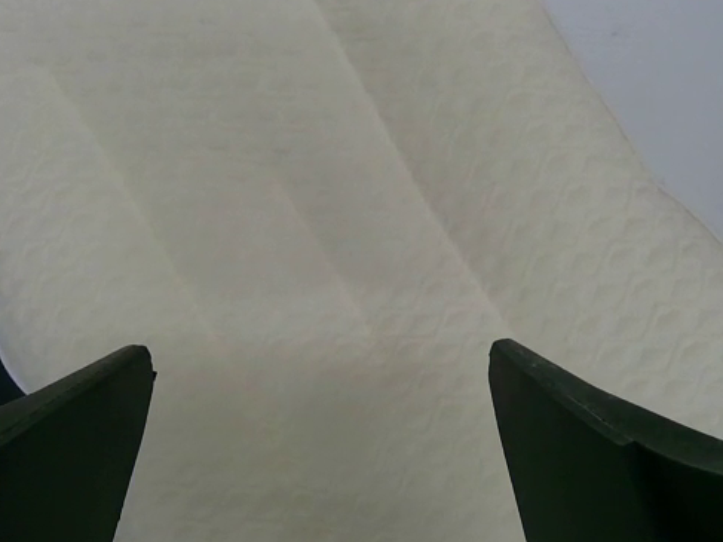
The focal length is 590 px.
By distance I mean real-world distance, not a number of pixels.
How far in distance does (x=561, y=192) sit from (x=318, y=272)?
0.363 ft

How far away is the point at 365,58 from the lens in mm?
266

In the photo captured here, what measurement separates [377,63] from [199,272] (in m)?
0.124

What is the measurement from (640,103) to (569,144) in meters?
0.137

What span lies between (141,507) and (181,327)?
0.080 m

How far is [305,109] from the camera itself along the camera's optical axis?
26.8 centimetres

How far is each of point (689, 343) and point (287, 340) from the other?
0.555ft

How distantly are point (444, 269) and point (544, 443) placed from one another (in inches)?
6.10

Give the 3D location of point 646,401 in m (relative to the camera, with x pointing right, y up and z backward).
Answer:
(0.118, -0.054, -0.245)

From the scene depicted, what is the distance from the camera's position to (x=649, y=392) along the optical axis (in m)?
0.245

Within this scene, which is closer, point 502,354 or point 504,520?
point 502,354

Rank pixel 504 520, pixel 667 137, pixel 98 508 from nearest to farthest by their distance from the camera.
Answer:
pixel 98 508 < pixel 504 520 < pixel 667 137

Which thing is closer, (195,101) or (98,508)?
(98,508)

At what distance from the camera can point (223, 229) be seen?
26.6cm

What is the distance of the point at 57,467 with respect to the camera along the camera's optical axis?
97mm

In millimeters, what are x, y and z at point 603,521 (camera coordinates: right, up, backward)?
(35, -37, -86)

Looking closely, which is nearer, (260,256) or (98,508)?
(98,508)

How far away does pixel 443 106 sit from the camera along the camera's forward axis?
26.1cm

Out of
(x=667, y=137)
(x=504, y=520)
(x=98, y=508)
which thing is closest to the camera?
(x=98, y=508)

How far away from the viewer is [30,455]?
0.291ft

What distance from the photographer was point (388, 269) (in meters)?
0.264

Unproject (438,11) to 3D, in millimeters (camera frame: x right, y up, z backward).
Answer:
(34, 114, -259)

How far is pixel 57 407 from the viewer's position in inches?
3.86
